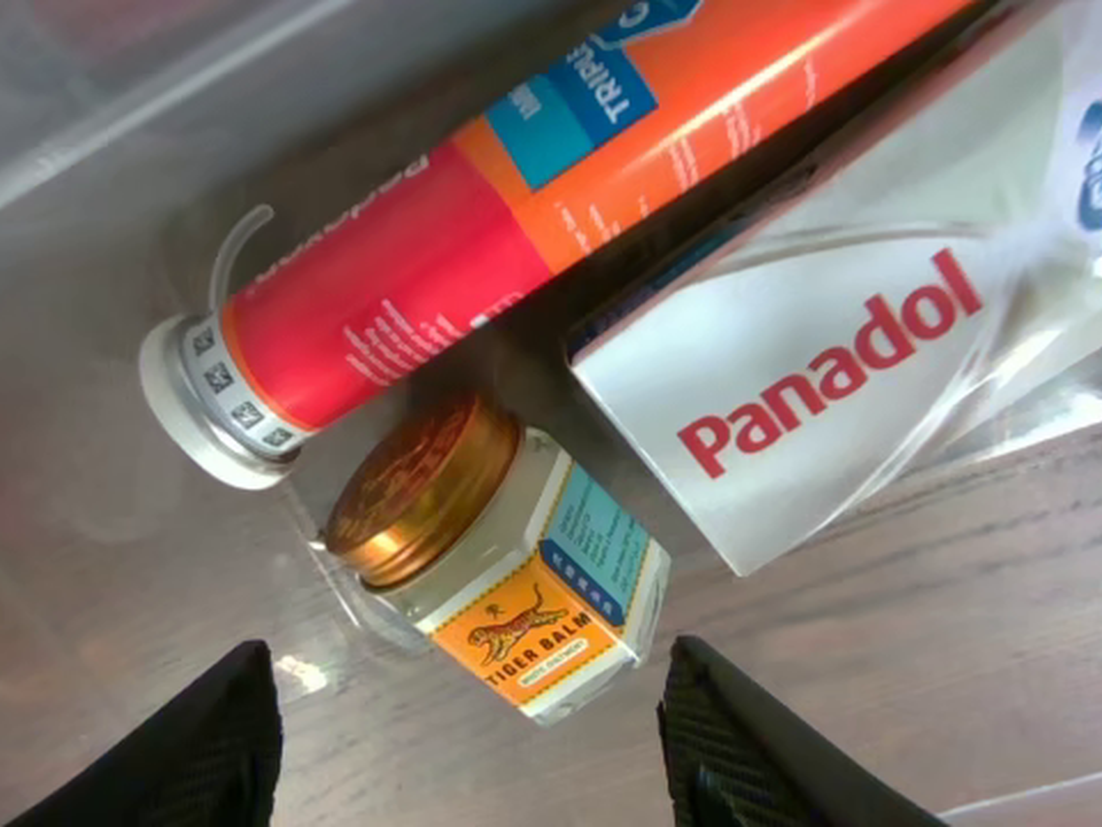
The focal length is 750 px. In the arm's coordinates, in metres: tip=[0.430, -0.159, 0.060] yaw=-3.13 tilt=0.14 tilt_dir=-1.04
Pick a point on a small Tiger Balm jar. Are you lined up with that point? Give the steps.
Small Tiger Balm jar: at (510, 563)
Going straight down, the gripper lands at: (481, 581)
Error right in the picture ≈ 0.005 m
Error up in the picture ≈ 0.004 m
Picture right, in the arm's axes = (cos(yaw), sin(yaw)) = (cos(-3.13), sin(-3.13)) = (-1.000, -0.012)
Picture up, in the arm's axes = (-sin(yaw), cos(yaw)) = (0.012, -1.000)
Move = error right × picture right + error up × picture up = 0.005 × (-1.000, -0.012) + 0.004 × (0.012, -1.000) = (-0.005, -0.004) m
Goal = tip + move = (0.430, -0.159) + (-0.005, -0.004) = (0.425, -0.163) m
Distance to move = √((-0.005)² + (-0.004)²) = 0.006 m
Lined up (within 0.02 m)? 0.006 < 0.02, so yes
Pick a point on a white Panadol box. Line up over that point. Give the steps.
White Panadol box: at (843, 371)
Going straight down, the gripper lands at: (481, 581)
Error right in the picture ≈ 0.055 m
Error up in the picture ≈ 0.032 m
Picture right, in the arm's axes = (cos(yaw), sin(yaw)) = (cos(-3.13), sin(-3.13)) = (-1.000, -0.012)
Picture up, in the arm's axes = (-sin(yaw), cos(yaw)) = (0.012, -1.000)
Move = error right × picture right + error up × picture up = 0.055 × (-1.000, -0.012) + 0.032 × (0.012, -1.000) = (-0.055, -0.033) m
Goal = tip + move = (0.430, -0.159) + (-0.055, -0.033) = (0.375, -0.192) m
Distance to move = √((-0.055)² + (-0.033)²) = 0.064 m
Lined up before the move (within 0.02 m)? 0.064 ≥ 0.02, so no
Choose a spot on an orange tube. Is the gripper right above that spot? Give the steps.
Orange tube: at (591, 203)
Going straight down, the gripper lands at: (481, 581)
Error right in the picture ≈ 0.015 m
Error up in the picture ≈ 0.057 m
Picture right, in the arm's axes = (cos(yaw), sin(yaw)) = (cos(-3.13), sin(-3.13)) = (-1.000, -0.012)
Picture up, in the arm's axes = (-sin(yaw), cos(yaw)) = (0.012, -1.000)
Move = error right × picture right + error up × picture up = 0.015 × (-1.000, -0.012) + 0.057 × (0.012, -1.000) = (-0.014, -0.057) m
Goal = tip + move = (0.430, -0.159) + (-0.014, -0.057) = (0.416, -0.216) m
Distance to move = √((-0.014)² + (-0.057)²) = 0.059 m
Lined up (within 0.02 m)? 0.059 ≥ 0.02, so no
